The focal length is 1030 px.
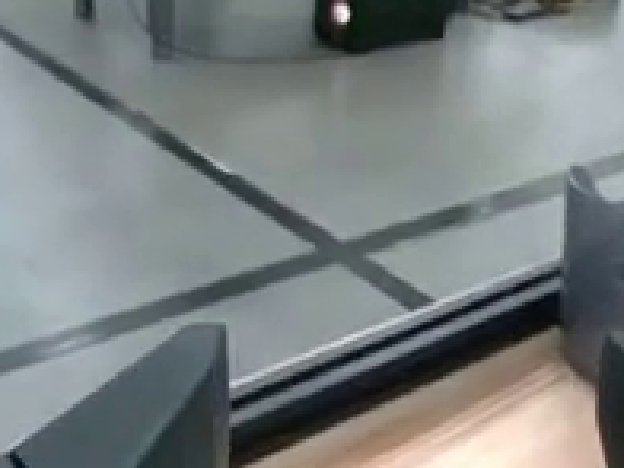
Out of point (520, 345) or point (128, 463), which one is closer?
point (128, 463)

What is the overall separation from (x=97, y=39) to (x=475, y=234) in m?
1.880

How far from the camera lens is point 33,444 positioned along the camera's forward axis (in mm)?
77

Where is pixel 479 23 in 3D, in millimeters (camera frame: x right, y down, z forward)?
(677, -850, 4151)

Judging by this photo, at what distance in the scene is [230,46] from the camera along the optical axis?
3.743 m

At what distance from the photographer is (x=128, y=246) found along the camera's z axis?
2355 mm

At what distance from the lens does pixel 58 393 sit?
183.8 centimetres

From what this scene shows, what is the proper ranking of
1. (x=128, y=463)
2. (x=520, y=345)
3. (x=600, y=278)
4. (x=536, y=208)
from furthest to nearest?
(x=536, y=208) > (x=520, y=345) > (x=600, y=278) > (x=128, y=463)

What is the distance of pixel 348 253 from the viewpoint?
2371 mm

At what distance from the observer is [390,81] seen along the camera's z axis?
136.28 inches

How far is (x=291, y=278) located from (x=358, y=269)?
0.160 metres

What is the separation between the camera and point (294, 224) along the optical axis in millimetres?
2492

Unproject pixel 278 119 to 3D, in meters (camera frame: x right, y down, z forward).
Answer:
(-0.100, -0.347, 3.118)

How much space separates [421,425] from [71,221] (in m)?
2.168

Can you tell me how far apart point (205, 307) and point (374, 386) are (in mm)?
1761

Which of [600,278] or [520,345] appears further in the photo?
[520,345]

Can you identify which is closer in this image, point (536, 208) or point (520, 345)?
point (520, 345)

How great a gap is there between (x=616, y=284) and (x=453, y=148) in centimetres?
261.7

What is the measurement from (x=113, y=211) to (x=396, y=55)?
60.97 inches

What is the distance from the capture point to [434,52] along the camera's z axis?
3768 mm

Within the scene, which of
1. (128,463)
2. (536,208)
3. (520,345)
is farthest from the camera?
(536,208)

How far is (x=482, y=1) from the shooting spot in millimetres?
4343

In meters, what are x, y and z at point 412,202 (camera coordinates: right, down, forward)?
(0.257, -0.082, 2.640)
